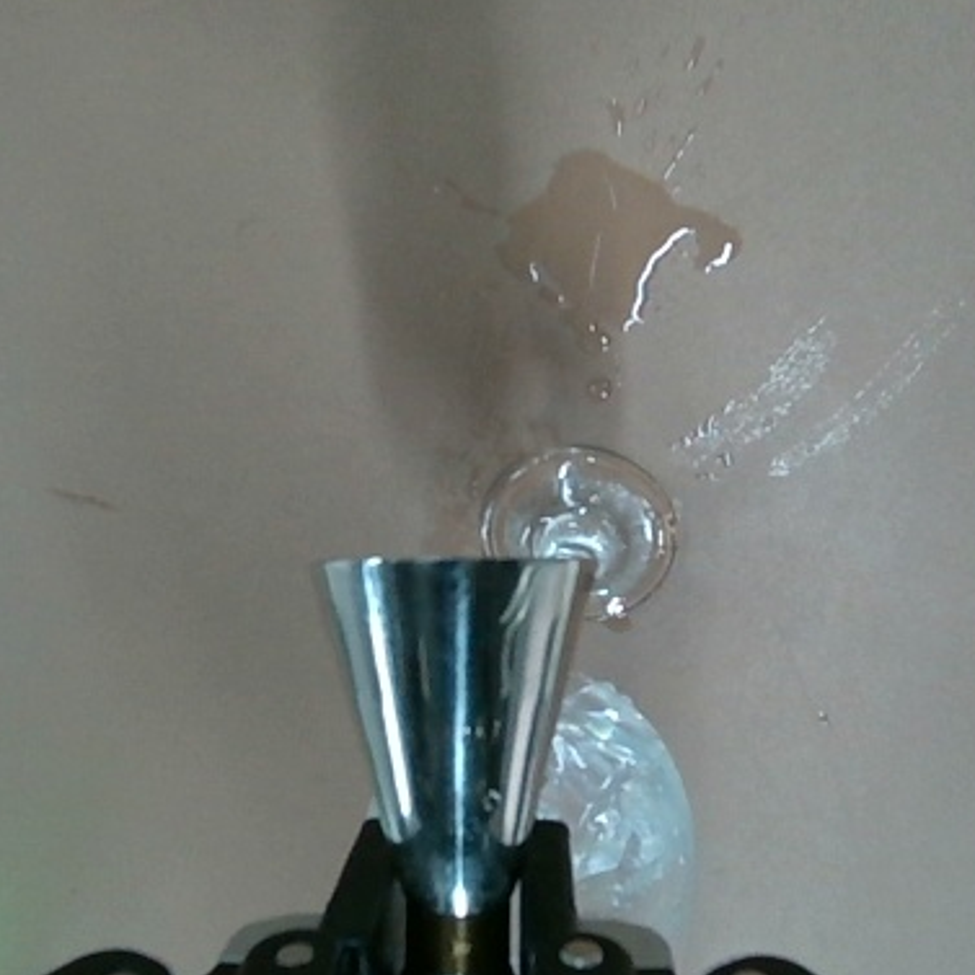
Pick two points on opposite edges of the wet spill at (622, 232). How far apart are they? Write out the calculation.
Physical size ≈ 4.7 cm
Edges: (558, 306), (664, 186)
Apparent size = √((664 − 558)² + (306 − 186)²) = 160 px
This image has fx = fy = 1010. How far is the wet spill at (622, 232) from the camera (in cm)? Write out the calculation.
Depth = focal length × physical size / apparent size = 1010 × 4.7 / 160 = 29.7 cm
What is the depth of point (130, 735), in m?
0.44
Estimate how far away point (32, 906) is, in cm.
51.3
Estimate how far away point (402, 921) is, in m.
0.14
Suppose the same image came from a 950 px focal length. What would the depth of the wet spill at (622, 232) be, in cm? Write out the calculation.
Depth = focal length × physical size / apparent size = 950 × 4.7 / 160 = 27.9 cm
